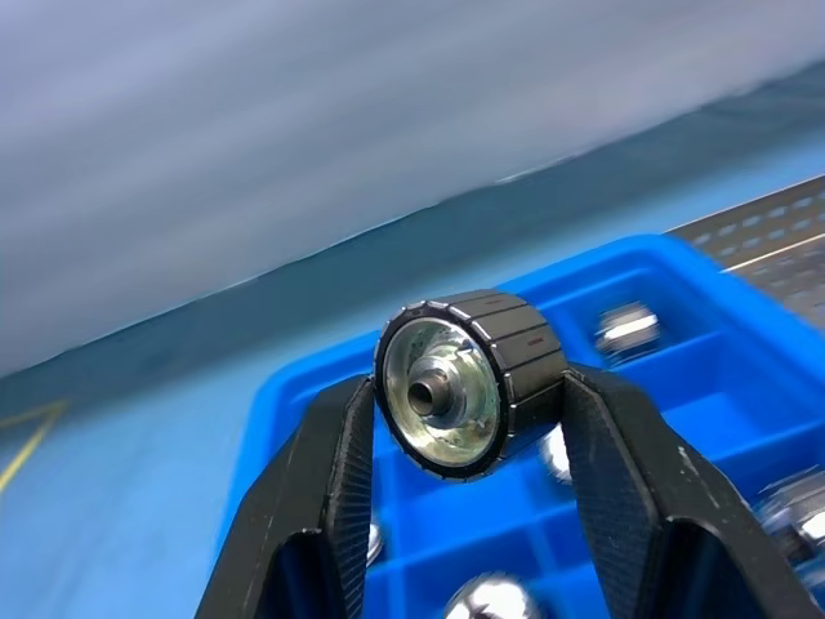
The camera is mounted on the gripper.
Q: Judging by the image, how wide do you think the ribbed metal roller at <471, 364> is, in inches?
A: 1.5 in.
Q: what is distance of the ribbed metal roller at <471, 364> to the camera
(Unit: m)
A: 0.094 m.
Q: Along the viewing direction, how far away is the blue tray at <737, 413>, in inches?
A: 8.1 in.
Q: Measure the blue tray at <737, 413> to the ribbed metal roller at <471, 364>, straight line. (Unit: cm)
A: 16.9 cm.
